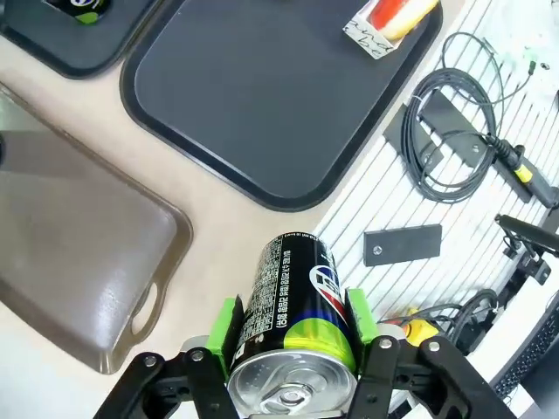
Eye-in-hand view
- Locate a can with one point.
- [295, 300]
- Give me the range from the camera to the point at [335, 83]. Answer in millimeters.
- Estimated at 316 mm.
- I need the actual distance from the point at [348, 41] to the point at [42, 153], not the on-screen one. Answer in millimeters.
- Just about 381 mm.
